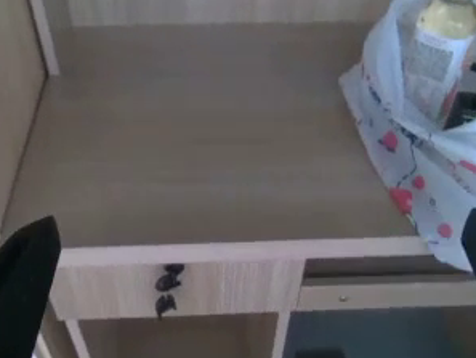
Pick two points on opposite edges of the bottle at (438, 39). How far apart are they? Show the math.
Actual span ≈ 6.6 cm
Endpoints: (414, 30), (472, 53)
Span in the image = √((472 - 414)² + (53 - 30)²) = 62 px
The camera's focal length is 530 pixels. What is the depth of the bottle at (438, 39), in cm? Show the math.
Depth = focal length × actual span / span in the image = 530 × 6.6 / 62 = 56.4 cm
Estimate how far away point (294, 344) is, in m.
1.113
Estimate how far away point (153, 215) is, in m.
0.512
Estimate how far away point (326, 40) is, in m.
0.718
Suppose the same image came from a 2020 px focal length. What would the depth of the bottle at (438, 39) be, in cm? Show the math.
Depth = focal length × actual span / span in the image = 2020 × 6.6 / 62 = 215.0 cm
